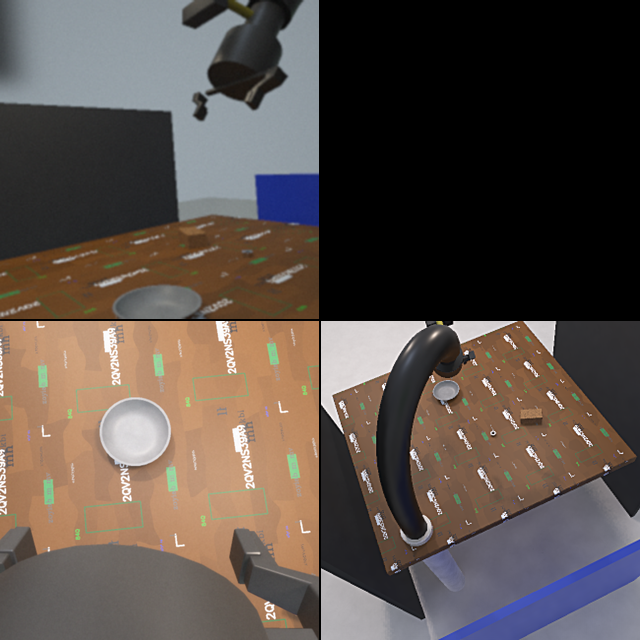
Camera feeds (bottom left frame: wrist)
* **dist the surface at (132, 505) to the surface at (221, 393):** 20.2 centimeters
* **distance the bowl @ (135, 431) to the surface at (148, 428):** 1.9 centimeters
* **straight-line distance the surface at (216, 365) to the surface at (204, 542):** 25.2 centimeters
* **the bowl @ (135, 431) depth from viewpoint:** 35.5 centimeters
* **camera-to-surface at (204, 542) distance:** 34.2 centimeters
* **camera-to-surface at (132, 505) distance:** 34.6 centimeters
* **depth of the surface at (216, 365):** 37.7 centimeters
